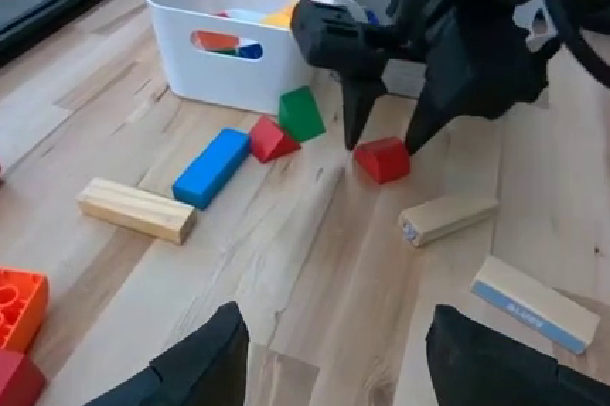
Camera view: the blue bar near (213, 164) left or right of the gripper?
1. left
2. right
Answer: 1.
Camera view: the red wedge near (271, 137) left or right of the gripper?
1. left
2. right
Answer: 1.
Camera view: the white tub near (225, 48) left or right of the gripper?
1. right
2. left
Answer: 2.
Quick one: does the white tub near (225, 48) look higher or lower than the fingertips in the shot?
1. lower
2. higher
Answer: 2.
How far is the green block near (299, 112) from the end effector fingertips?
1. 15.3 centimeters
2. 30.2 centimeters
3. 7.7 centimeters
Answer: 2.
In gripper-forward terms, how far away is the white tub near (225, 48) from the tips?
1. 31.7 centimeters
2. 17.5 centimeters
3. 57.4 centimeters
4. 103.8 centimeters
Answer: 1.
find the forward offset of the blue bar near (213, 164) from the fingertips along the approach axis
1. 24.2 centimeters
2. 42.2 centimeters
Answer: 1.
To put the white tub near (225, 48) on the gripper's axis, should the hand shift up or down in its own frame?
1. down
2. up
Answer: 2.
